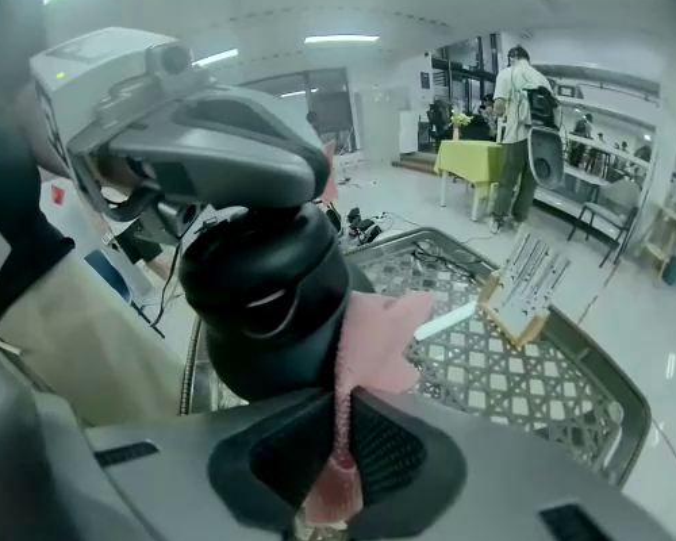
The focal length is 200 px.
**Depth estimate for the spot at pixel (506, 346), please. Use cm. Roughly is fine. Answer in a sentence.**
The distance between the lens and the spot at pixel (506, 346) is 24 cm.

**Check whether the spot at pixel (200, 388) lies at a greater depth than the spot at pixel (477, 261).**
no

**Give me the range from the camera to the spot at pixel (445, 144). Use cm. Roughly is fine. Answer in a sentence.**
Looking through the camera, the spot at pixel (445, 144) is about 180 cm away.

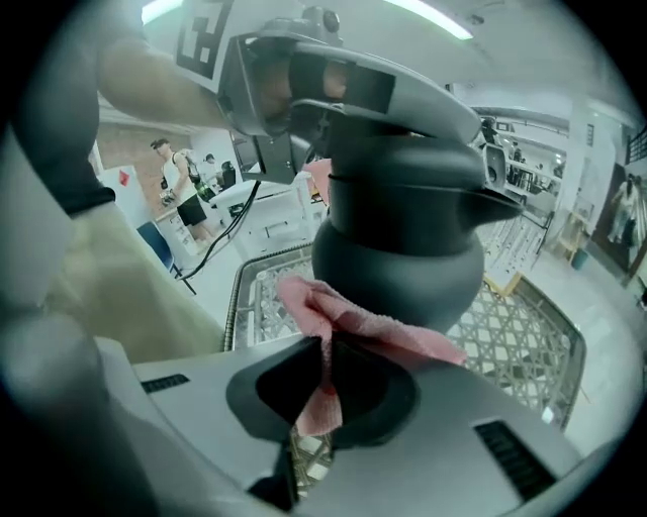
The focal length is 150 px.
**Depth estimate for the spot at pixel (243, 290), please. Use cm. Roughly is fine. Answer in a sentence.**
The distance between the lens and the spot at pixel (243, 290) is 31 cm.

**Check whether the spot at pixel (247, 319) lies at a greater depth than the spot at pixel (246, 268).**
no

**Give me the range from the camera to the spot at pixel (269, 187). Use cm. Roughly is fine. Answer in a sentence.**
Looking through the camera, the spot at pixel (269, 187) is about 78 cm away.

